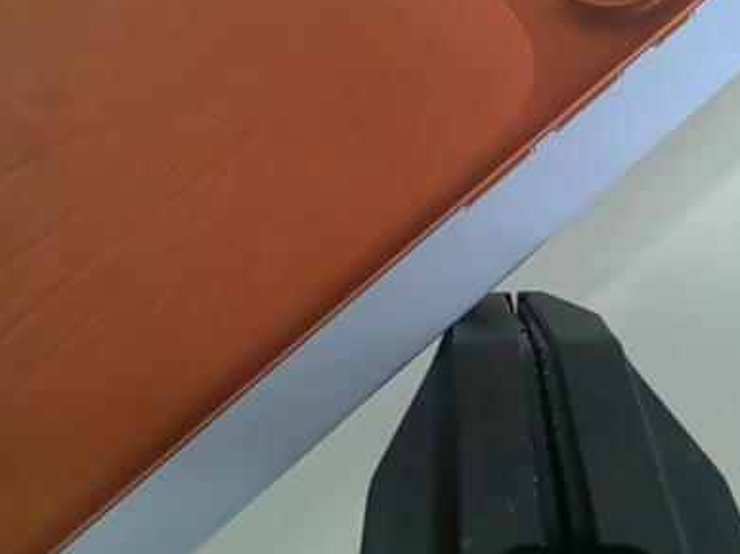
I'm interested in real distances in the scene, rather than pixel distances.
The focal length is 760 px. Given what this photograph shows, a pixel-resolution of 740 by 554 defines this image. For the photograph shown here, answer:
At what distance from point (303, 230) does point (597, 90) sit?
0.039 meters

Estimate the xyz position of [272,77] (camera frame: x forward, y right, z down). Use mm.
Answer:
(94, -12, -25)

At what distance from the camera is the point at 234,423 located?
0.088 meters

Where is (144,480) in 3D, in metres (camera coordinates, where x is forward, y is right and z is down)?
(0.089, -0.025, 0.023)

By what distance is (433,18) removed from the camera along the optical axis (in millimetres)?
93

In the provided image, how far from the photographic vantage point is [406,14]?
9.4cm

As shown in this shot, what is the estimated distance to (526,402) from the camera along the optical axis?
77 mm

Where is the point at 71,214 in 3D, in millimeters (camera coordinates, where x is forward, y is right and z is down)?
(95, -36, -8)

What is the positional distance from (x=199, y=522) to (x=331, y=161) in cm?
4.5

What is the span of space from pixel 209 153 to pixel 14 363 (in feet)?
0.112

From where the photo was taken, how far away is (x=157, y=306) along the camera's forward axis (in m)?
0.094

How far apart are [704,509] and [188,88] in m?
0.074

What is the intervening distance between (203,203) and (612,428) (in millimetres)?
55

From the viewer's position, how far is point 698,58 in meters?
0.088

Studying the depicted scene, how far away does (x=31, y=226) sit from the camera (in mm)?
95

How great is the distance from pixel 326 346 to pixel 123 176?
33 mm

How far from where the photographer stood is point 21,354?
0.094m

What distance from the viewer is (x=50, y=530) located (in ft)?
0.303
